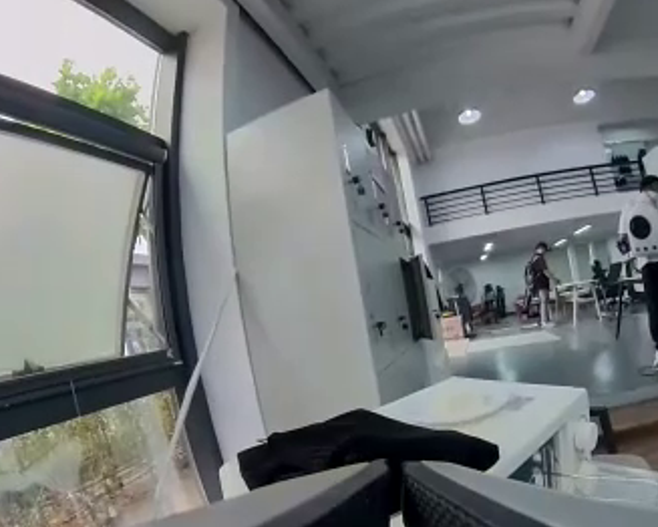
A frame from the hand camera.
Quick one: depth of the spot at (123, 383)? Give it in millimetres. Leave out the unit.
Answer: 816
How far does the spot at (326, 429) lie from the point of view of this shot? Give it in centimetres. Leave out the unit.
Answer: 33.4
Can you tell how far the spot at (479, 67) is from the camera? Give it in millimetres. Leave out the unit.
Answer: 1841
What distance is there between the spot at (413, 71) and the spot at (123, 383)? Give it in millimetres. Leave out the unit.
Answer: 2473
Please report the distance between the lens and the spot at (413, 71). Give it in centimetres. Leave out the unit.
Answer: 205.1
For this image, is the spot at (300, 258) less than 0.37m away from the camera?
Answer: no
